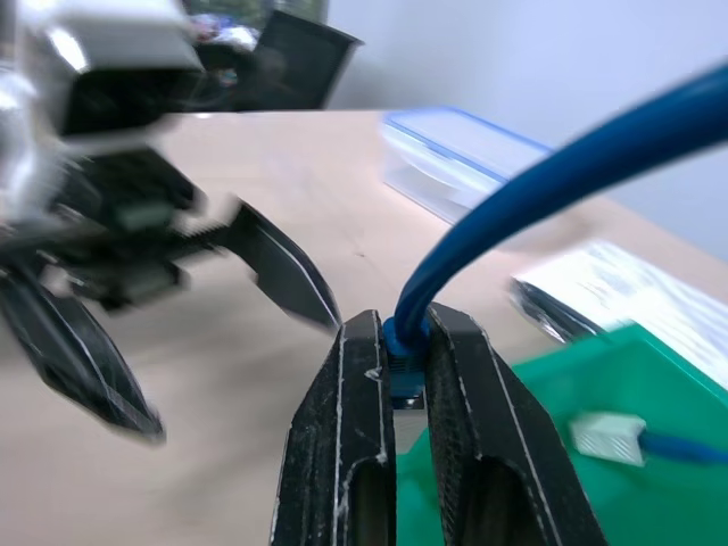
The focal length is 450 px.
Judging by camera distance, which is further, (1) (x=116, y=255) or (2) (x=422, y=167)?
(2) (x=422, y=167)

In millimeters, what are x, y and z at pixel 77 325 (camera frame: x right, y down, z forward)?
(-85, 16, 134)

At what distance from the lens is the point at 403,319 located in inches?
3.13

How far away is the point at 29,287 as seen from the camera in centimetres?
13.8

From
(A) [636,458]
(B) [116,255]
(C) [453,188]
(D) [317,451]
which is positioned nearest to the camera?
(D) [317,451]

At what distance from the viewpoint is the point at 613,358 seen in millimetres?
232

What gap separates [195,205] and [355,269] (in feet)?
0.683

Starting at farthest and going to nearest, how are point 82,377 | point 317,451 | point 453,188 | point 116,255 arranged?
point 453,188 > point 116,255 > point 82,377 > point 317,451

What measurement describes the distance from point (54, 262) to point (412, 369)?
136 millimetres

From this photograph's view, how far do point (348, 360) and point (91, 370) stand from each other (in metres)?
0.090

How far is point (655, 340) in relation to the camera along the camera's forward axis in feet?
0.764

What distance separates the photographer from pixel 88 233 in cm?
15.1

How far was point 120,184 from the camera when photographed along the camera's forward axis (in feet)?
0.500

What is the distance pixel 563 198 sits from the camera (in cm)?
5.4

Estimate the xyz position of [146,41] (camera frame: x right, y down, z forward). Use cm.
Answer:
(-6.3, -6.8, 13.0)

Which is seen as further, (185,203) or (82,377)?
(185,203)

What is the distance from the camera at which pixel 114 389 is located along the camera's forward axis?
123mm

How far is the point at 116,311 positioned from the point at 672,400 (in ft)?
0.861

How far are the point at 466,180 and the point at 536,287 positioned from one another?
0.377ft

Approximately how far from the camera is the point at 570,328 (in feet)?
1.084

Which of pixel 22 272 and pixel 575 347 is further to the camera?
pixel 575 347

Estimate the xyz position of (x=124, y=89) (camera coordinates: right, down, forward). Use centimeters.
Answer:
(-7.0, -5.5, 13.3)

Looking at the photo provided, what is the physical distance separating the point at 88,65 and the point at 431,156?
352mm
